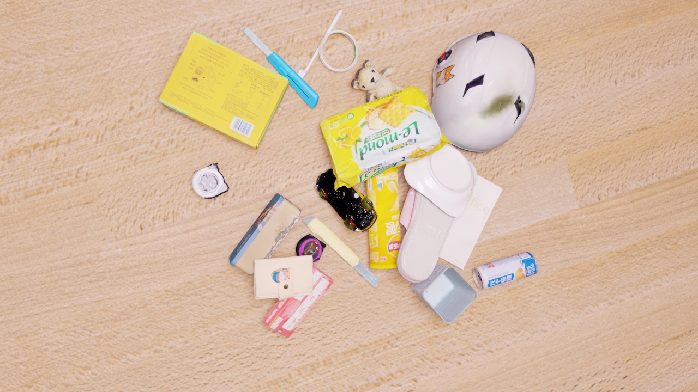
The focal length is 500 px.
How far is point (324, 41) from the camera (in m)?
1.059
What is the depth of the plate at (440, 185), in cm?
106.2
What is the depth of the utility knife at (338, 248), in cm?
107.3
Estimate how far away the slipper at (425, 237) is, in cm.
105.5
